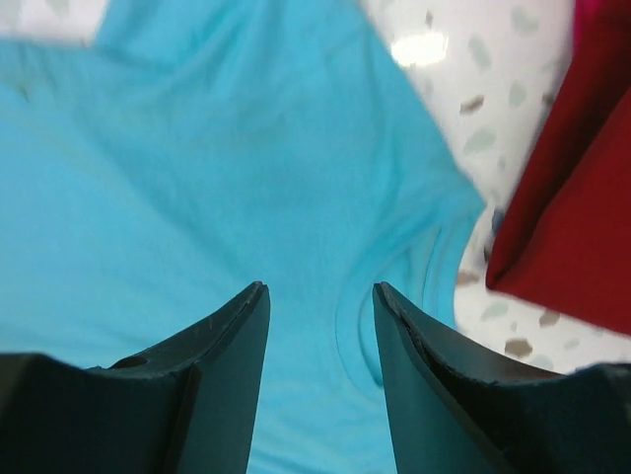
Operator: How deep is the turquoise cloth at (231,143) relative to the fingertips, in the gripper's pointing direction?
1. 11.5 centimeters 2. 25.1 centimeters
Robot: 1.
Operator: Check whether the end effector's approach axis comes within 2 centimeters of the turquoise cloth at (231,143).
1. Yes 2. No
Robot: 2.
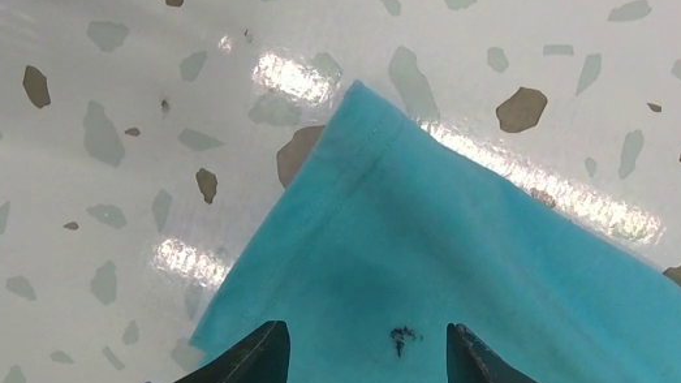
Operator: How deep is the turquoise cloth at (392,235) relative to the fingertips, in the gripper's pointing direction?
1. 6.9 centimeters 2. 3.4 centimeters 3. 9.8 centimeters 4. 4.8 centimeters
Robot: 4.
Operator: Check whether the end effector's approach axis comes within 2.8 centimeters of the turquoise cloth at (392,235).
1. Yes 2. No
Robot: 1.
